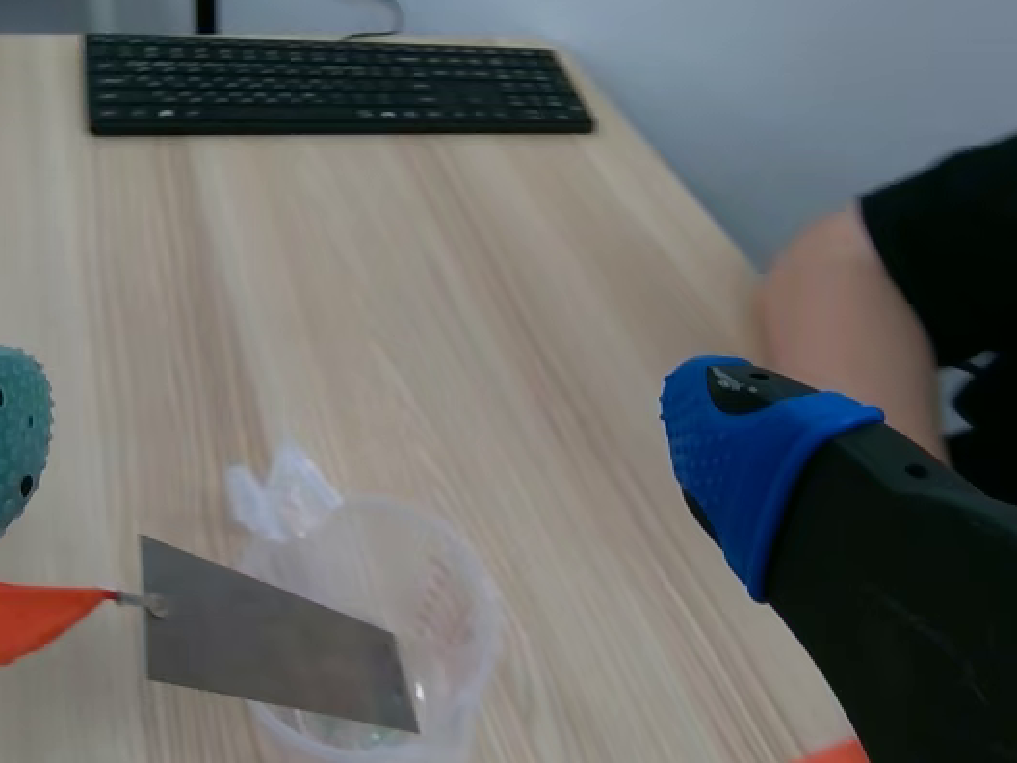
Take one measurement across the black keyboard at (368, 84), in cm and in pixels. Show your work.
Physical size ≈ 40.3 cm
Edge pixels: (87, 84), (571, 84)
Apparent size = 571 - 87 = 484 px
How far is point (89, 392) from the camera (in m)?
0.392
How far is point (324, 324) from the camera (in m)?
0.454
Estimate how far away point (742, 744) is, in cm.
33.4
